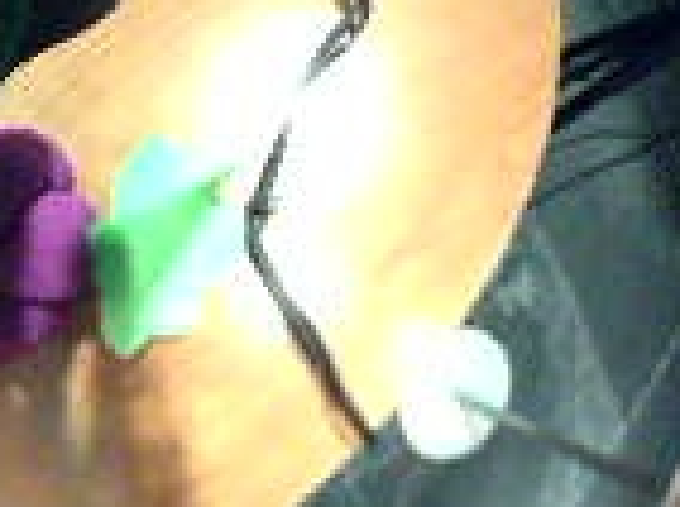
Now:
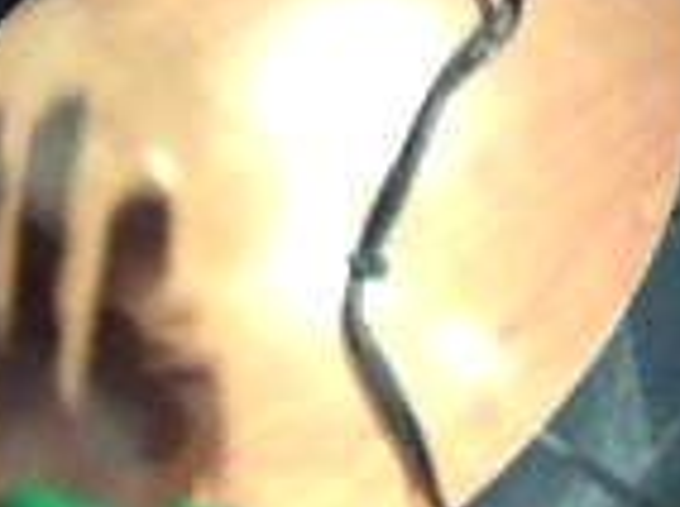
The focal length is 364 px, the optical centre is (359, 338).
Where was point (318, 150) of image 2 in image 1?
[221, 128]
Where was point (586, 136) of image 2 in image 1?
[448, 97]
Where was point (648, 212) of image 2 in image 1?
[517, 152]
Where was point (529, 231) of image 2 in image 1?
[401, 175]
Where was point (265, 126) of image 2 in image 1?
[181, 115]
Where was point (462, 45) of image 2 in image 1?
[326, 40]
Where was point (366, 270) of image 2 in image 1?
[263, 209]
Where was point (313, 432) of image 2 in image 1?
[235, 351]
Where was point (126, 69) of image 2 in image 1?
[80, 83]
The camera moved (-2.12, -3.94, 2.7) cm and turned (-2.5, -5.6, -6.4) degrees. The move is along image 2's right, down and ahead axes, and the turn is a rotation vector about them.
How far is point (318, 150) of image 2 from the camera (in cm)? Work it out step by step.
In image 1: (221, 128)
Lens distortion: too large to triangulate
Estimated depth ≈ 10.3 cm
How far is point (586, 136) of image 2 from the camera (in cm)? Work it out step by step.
In image 1: (448, 97)
Lens distortion: too large to triangulate
Estimated depth ≈ 12.6 cm
